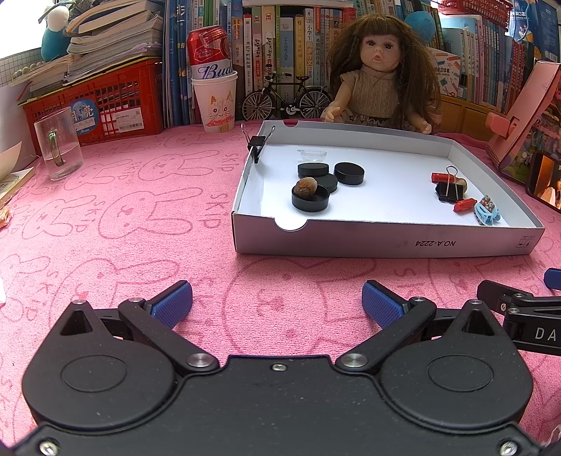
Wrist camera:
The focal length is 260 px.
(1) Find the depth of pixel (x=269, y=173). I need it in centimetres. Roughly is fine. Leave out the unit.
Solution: 29
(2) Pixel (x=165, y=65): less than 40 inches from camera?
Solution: yes
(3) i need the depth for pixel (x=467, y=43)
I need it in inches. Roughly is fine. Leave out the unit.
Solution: 14
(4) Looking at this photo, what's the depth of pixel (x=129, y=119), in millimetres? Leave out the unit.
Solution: 425
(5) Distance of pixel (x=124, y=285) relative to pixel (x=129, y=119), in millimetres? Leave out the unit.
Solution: 405
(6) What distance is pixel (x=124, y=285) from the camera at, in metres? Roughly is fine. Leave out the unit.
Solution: 0.16
